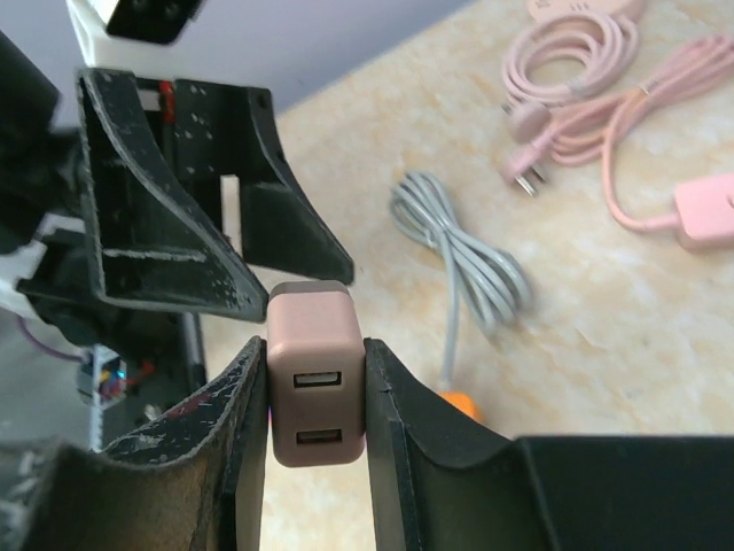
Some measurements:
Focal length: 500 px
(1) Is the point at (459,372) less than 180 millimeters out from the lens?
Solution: Nope
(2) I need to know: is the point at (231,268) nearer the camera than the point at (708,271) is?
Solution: Yep
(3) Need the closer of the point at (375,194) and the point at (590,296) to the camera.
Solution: The point at (590,296)
